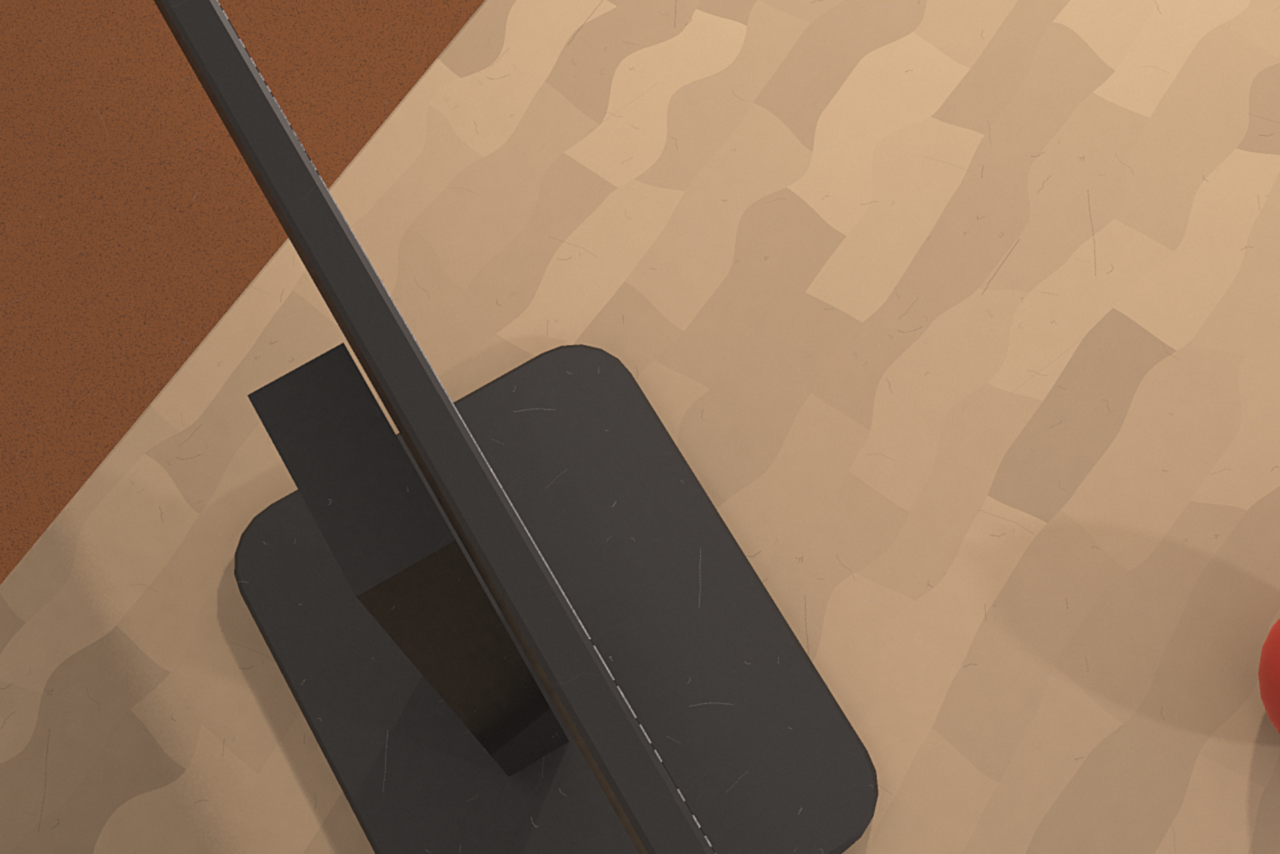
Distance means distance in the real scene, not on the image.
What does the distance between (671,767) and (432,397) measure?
397 mm

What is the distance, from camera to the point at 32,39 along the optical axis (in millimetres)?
1777

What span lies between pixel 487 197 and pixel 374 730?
221mm

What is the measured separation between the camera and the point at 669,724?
2.153 ft

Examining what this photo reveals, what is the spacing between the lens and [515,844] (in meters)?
0.645

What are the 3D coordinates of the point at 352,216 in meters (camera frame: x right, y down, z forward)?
(-0.117, -0.086, 0.742)

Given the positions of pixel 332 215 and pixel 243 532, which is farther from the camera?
pixel 243 532

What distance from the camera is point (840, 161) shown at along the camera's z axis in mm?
737

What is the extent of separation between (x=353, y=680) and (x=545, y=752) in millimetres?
77

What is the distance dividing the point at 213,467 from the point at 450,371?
99 millimetres

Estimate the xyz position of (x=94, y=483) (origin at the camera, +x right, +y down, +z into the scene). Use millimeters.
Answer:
(-213, 22, 710)

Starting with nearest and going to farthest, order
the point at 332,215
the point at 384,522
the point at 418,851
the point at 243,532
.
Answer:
the point at 332,215
the point at 384,522
the point at 418,851
the point at 243,532

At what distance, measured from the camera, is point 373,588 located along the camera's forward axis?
40.0 centimetres

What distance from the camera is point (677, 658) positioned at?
26.14 inches

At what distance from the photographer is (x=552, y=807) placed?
649 millimetres

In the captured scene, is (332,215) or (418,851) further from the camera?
(418,851)

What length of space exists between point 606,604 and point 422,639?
224mm

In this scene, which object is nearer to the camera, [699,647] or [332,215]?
[332,215]

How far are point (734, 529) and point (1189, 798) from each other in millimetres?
190

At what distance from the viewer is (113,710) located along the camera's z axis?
26.76 inches

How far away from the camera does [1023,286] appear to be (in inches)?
28.15

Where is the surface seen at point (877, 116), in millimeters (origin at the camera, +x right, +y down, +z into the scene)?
(97, -127, 743)

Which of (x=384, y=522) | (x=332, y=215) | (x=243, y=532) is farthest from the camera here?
(x=243, y=532)
